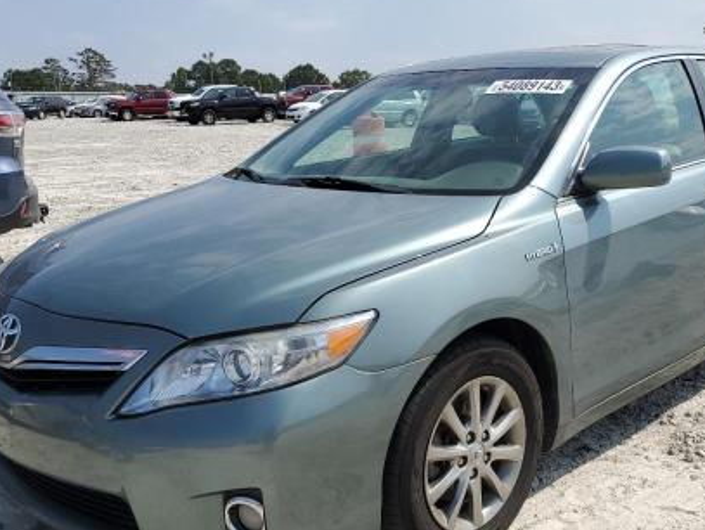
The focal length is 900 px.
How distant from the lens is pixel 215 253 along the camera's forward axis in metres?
2.86

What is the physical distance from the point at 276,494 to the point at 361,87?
101 inches

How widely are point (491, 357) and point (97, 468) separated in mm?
1191

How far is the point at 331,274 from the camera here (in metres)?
2.58

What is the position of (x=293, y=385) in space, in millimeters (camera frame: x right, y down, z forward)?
(-155, 320, 2395)

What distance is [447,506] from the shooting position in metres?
2.80

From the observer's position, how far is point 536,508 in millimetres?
3208

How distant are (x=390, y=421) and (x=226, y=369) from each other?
483 mm

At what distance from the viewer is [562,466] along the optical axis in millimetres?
3552

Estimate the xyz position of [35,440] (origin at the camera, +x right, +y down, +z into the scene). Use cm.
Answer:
(-90, 50, 263)

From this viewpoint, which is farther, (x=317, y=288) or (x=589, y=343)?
(x=589, y=343)

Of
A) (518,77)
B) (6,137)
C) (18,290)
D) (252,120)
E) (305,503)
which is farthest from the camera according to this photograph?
(252,120)

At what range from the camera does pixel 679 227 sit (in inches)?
138

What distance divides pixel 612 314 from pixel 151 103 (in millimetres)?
43089

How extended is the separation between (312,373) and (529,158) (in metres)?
1.29

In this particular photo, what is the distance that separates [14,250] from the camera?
8483mm

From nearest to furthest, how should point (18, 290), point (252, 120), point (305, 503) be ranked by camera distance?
point (305, 503), point (18, 290), point (252, 120)

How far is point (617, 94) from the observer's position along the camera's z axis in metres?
3.52

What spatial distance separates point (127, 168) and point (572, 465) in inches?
551

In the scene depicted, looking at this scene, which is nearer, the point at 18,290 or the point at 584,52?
the point at 18,290

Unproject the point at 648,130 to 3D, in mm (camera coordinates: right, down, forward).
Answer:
(1209, -549, 3615)

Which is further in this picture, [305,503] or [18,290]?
[18,290]

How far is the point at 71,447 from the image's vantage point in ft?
8.27
